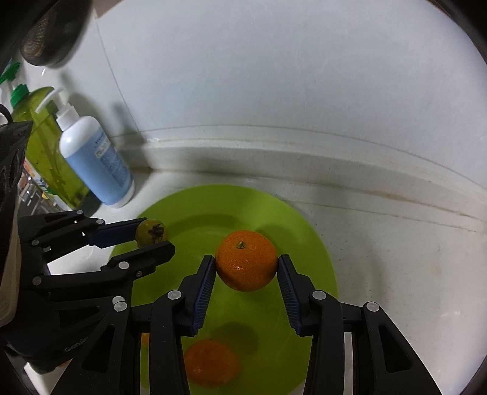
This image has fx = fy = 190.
Which thirds line would the blue pump bottle located at (97,164) have to cross the centre of the frame to reach: left or right?
Right.
Suppose a tracker confused the two and placed the blue pump bottle located at (97,164) at the mandarin located at (246,259)'s location. In the image, is its error toward the right or left?
Right.
A shout from the camera bounces off each object. Which of the mandarin located at (246,259) or the blue pump bottle located at (97,164) sends its echo back quicker?
The mandarin.
In a camera frame with z pointing forward, is the z-offset from the blue pump bottle located at (97,164) to the mandarin located at (246,259) negative or positive?
Negative.
